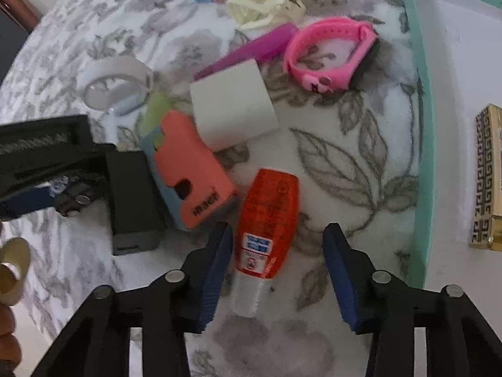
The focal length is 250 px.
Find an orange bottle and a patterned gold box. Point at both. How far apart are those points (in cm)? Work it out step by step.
Orange bottle: at (267, 222), depth ≈ 11.5 cm
Patterned gold box: at (492, 176), depth ≈ 9.7 cm
Gap across the image ≈ 11.9 cm
Depth gap = 11.5 − 9.7 = 1.8 cm
Distance = √(gap across the image² + depth gap²) = √(11.9² + 1.8²) = 12.0 cm
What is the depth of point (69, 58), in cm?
24.1
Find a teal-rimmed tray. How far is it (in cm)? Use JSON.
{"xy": [450, 137], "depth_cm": 12.5}
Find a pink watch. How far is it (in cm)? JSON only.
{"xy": [329, 56], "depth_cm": 15.9}
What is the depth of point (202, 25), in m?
0.194
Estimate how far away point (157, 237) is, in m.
0.121
